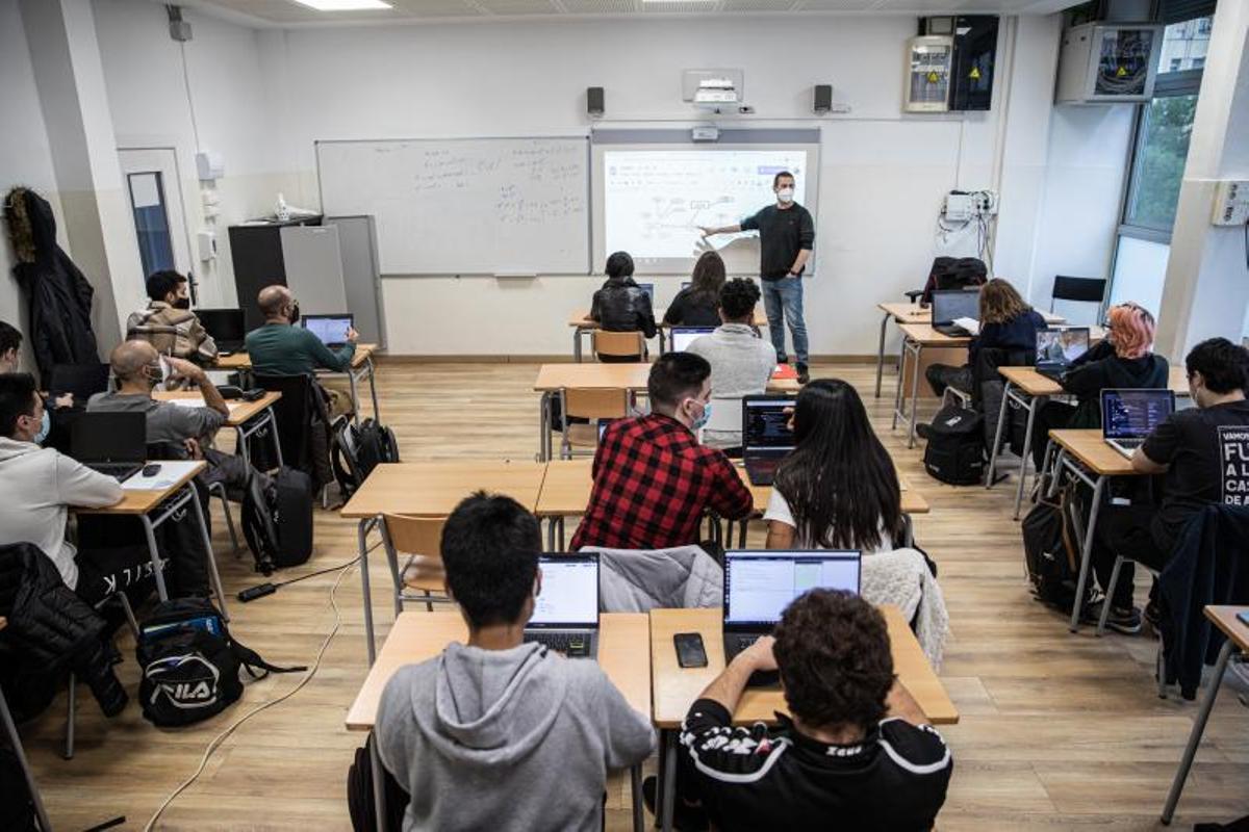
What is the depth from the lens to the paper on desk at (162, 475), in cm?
356.2
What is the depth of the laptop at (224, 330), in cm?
577.7
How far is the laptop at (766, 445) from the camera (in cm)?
348.6
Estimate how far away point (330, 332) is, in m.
5.734
